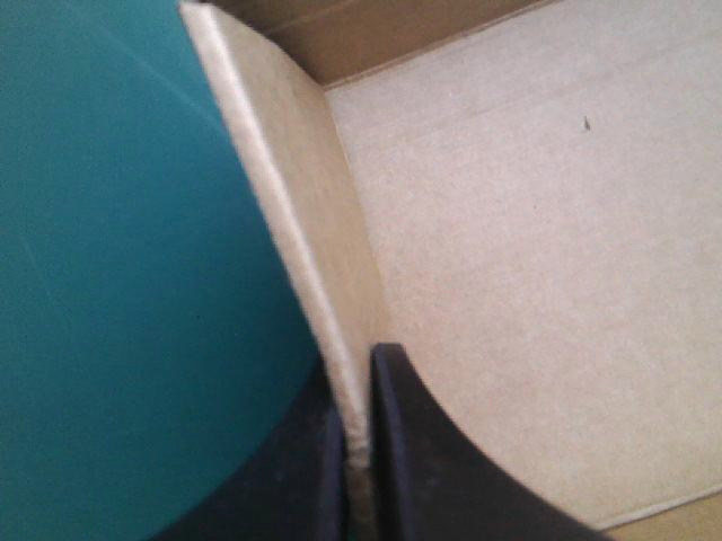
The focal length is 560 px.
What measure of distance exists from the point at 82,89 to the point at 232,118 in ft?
0.353

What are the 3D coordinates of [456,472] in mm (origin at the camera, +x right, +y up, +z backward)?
(13, -30, -72)

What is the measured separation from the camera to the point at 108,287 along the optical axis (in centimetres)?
17.8

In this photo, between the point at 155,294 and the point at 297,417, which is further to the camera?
the point at 155,294

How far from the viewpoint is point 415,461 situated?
7.5cm

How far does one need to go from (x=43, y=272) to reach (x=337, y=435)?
13.6 cm

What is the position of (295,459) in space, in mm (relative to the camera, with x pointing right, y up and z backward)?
(-8, -30, -77)

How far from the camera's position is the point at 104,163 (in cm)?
17.2

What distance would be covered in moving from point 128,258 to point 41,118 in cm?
4.9

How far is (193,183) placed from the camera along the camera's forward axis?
17.1 centimetres

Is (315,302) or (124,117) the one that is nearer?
(315,302)

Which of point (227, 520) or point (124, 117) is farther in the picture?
point (124, 117)

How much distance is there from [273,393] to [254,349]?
0.052 feet

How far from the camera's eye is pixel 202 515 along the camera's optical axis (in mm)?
64

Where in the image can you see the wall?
[299, 225]

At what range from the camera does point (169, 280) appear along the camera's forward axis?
176 millimetres

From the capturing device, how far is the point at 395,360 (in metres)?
0.108

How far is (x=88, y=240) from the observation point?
175 mm
